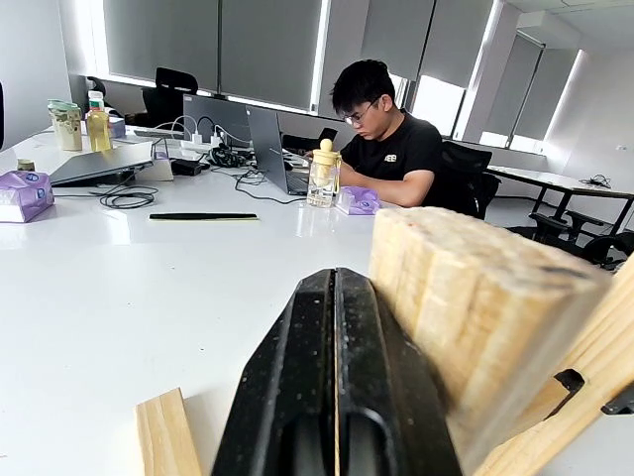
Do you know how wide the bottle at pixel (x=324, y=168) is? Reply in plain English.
0.079 m, roughly.
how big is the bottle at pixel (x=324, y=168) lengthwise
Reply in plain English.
0.184 m, roughly.
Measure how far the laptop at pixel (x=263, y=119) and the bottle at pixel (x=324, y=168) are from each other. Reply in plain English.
It comes to 0.282 m.
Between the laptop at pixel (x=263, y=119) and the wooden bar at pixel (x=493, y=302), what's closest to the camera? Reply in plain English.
The wooden bar is closest.
